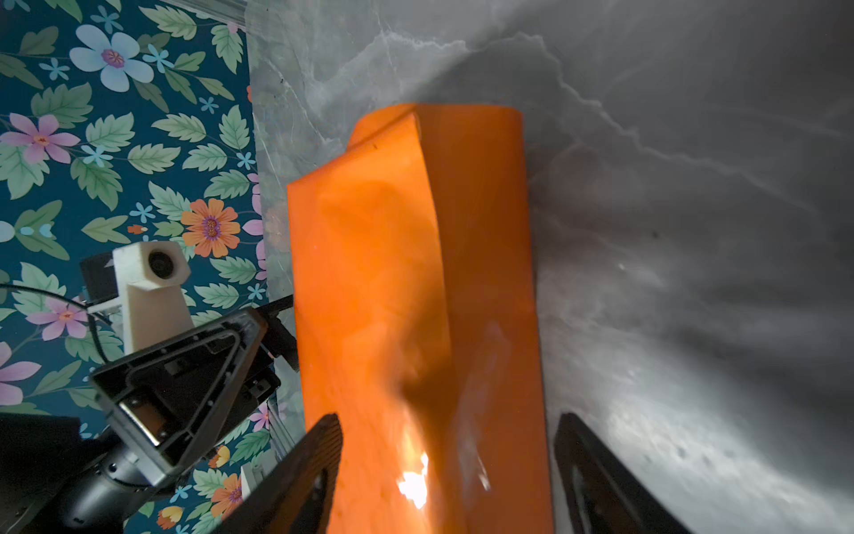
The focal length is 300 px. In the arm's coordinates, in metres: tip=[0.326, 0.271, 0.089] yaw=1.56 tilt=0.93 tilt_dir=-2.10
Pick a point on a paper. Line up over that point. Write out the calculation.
Paper: pixel (392, 254)
Going straight down, the gripper lands at: (465, 416)
Gap right in the image ≈ -0.022 m
Gap up in the image ≈ 0.051 m
Image right, in the arm's axes = (cos(yaw), sin(yaw)) = (cos(1.56), sin(1.56)) = (0.011, 1.000)
Image up, in the arm's axes = (-sin(yaw), cos(yaw)) = (-1.000, 0.011)
Move = gap right * image right + gap up * image up = -0.022 * (0.011, 1.000) + 0.051 * (-1.000, 0.011) = (-0.051, -0.021) m
New position = tip + move = (0.326, 0.271) + (-0.051, -0.021) = (0.275, 0.250) m
Length of the move = sqrt((-0.051)^2 + (-0.021)^2) = 0.055 m
Lined up to begin with (within 0.02 m)? 0.055 >= 0.02, so no
